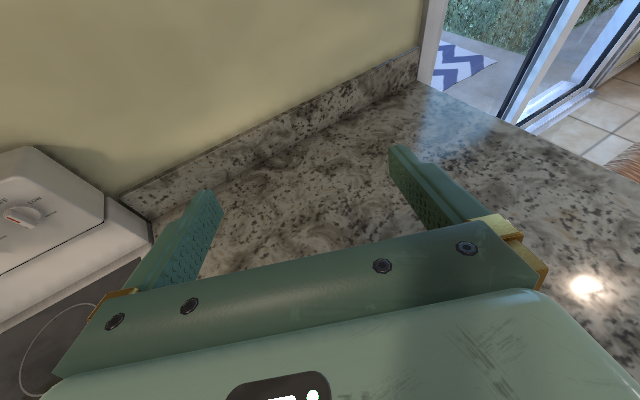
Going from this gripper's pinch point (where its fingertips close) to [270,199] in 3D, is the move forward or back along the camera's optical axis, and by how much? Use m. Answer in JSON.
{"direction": "forward", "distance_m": 0.442}

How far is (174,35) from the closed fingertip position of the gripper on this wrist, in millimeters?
459

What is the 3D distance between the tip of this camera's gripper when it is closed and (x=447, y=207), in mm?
87

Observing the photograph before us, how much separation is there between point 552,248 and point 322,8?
0.65 meters

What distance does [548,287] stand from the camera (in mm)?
389

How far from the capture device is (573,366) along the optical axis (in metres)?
0.04

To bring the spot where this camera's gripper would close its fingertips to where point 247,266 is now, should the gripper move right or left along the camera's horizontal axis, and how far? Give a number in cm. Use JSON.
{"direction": "left", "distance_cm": 14.0}

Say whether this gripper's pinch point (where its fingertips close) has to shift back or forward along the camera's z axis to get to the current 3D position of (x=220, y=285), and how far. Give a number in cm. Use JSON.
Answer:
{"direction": "back", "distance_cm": 8.7}

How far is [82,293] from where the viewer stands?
528 millimetres

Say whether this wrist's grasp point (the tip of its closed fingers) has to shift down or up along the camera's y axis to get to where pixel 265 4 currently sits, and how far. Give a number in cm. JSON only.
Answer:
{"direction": "up", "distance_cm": 36.4}

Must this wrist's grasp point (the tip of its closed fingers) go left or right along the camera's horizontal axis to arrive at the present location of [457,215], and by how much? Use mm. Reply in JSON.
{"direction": "right", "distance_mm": 61}

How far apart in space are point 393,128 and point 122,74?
605mm

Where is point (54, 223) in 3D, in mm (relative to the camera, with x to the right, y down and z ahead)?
(-472, 42, 426)

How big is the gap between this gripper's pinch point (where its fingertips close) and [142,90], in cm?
48.0

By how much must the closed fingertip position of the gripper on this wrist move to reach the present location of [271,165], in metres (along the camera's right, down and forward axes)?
(-0.123, -0.084, 0.511)

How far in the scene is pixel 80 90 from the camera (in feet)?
1.33

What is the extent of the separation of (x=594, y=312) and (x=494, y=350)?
52.2 cm

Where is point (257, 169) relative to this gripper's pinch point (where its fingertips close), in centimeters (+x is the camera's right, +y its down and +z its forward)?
(-16.1, -7.3, 51.1)

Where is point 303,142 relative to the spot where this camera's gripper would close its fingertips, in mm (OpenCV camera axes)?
(-36, -156, 544)

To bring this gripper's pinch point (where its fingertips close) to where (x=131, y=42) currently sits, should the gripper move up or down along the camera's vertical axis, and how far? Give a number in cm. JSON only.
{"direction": "up", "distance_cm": 25.2}
